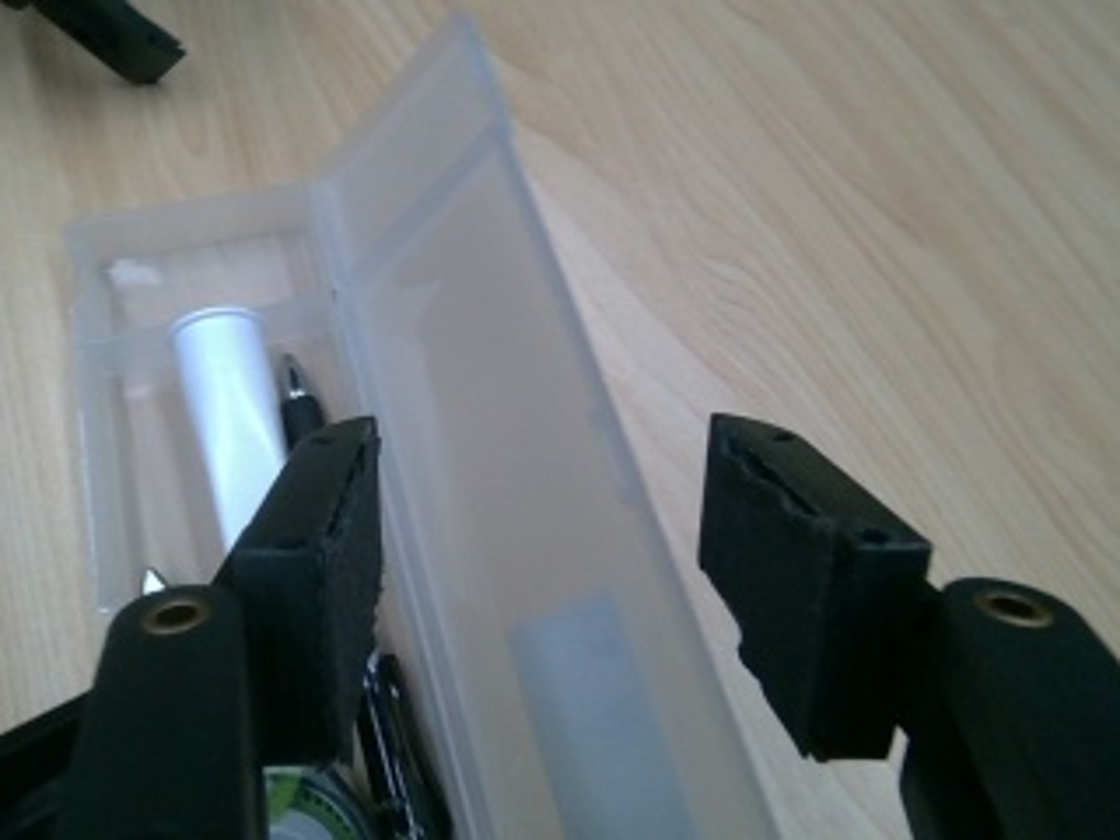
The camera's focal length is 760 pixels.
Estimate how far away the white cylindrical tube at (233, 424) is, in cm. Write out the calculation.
True span ~ 2.1 cm
Edges: (197, 433), (279, 414)
Apparent span = sqrt((279 - 197)**2 + (433 - 414)**2) = 84 px
Depth = focal length * true span / apparent span = 760 * 2.1 / 84 = 19.0 cm
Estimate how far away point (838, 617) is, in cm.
7.1
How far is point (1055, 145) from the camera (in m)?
0.296
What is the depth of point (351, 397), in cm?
22.5
